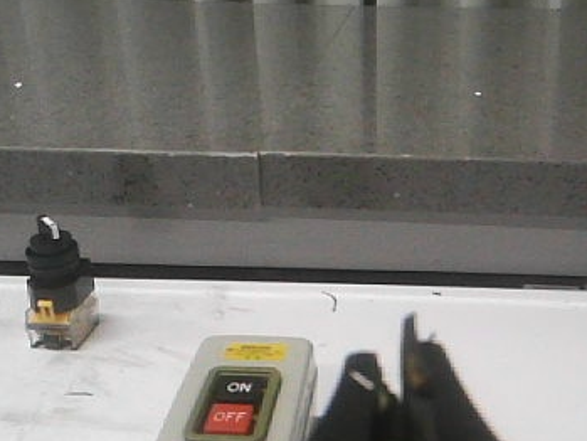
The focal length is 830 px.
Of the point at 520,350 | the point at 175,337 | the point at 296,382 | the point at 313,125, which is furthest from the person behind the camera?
the point at 313,125

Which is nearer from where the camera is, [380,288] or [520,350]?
[520,350]

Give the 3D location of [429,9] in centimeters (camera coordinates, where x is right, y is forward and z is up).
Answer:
(17.5, 104.9, 27.3)

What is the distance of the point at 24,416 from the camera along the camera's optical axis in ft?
1.47

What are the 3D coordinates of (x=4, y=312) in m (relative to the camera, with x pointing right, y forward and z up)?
(-0.181, 0.551, -0.057)

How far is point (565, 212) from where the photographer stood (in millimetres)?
514

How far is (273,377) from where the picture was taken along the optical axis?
0.38 metres

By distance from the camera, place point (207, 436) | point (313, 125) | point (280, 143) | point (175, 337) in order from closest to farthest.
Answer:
1. point (207, 436)
2. point (175, 337)
3. point (280, 143)
4. point (313, 125)

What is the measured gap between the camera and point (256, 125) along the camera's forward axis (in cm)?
59.0

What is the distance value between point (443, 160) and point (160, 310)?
20.4 cm

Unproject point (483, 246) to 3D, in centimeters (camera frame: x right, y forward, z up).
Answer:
(12.8, 55.0, -1.8)

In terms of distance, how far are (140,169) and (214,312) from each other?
0.10m

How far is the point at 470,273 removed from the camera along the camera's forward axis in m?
0.56

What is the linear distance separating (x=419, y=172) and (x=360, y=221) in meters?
0.06

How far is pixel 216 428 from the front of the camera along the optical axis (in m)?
0.35

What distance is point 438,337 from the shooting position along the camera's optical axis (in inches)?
19.62

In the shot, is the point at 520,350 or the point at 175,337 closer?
the point at 520,350

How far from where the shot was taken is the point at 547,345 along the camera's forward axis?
0.48m

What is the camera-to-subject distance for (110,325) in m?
0.53

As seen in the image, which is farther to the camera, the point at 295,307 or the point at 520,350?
the point at 295,307

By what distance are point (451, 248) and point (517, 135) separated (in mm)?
90

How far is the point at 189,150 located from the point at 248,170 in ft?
0.13

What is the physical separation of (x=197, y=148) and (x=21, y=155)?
0.11 meters
